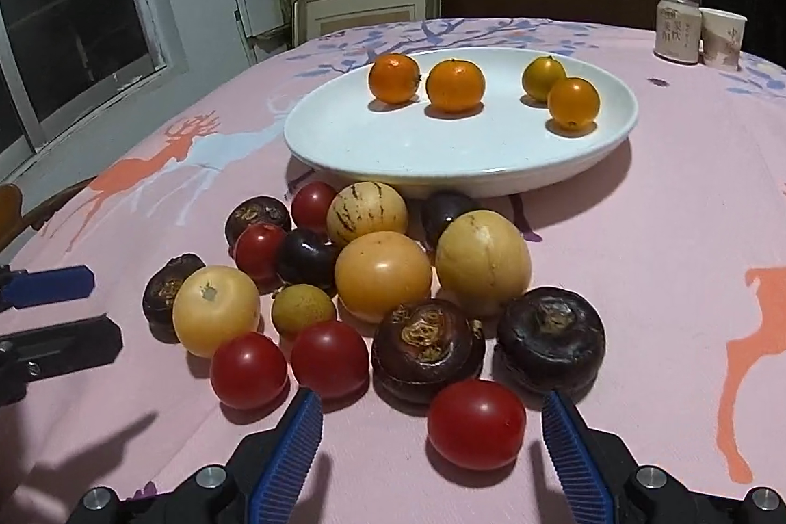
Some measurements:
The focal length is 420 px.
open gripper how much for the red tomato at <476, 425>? 0.031 metres
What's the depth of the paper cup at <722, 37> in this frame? 0.392 metres
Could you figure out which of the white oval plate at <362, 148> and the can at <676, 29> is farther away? the can
